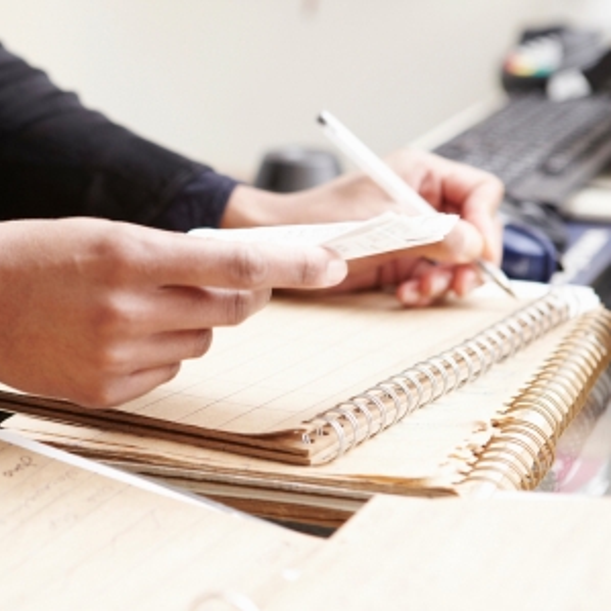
Q1. How far into the scene is the spot at pixel (419, 479), counting from the camera?
A1. Roughly 535 mm

Q2. Which one is farther, camera-wise: the white receipt at (348, 233) or the pen at (393, 182)?
A2. The pen

Q3. Along the viewing direction, how far away is the spot at pixel (103, 444)?
A3. Roughly 577 mm

Q4. Depth reading at the spot at pixel (109, 270)?
A4. Roughly 560 mm

Q5. how far between the pen at (393, 182) and the white receipt at (348, 233)
A5. Roughly 192 mm

Q6. Estimate the camera's range to the spot at pixel (21, 99).
A6. Roughly 873 mm

